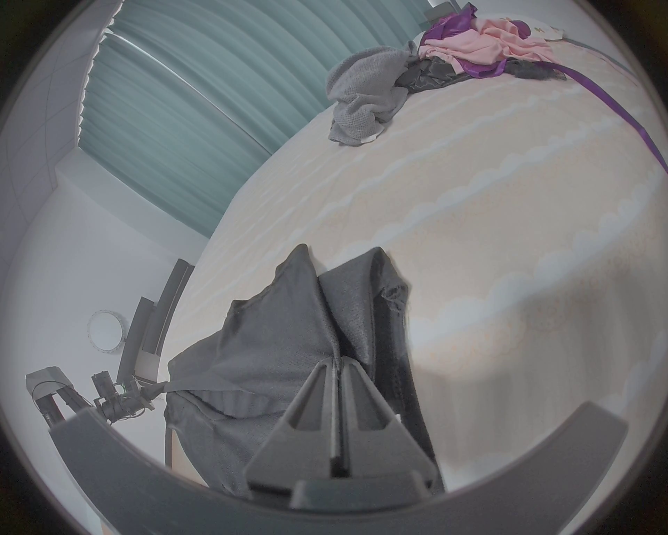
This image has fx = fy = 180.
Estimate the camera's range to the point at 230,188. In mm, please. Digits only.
1702

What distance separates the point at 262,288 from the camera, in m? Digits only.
0.219

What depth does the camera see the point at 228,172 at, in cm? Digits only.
154.7

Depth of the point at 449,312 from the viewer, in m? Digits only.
0.084

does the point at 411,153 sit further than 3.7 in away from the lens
Yes.

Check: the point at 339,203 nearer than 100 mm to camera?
No.

